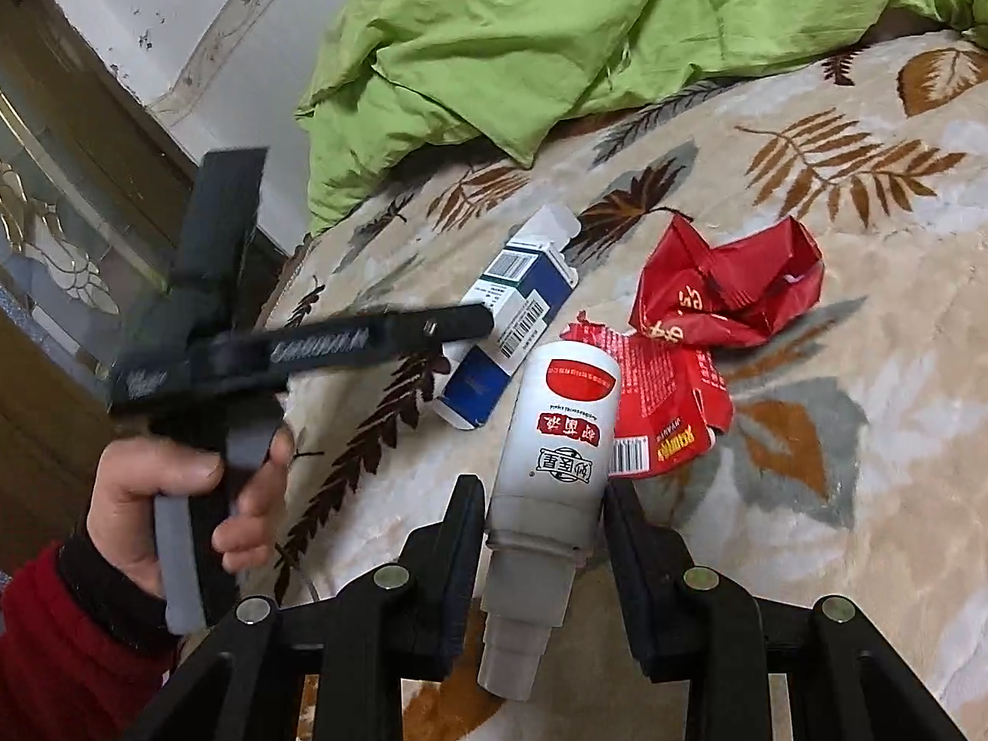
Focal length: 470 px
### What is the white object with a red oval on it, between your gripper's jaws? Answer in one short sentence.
It is a white plastic bottle with Chinese writing on it.

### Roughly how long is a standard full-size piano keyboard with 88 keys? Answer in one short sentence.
A full-size 88-key piano keyboard is a little over 1.2 metres long.

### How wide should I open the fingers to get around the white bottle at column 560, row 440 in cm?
2.8cm.

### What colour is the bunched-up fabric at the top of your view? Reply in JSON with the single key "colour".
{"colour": "green"}

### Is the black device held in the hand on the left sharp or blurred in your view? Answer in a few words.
Blurred, especially its left part.

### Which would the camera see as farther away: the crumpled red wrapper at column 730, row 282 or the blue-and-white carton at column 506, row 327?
The blue-and-white carton.

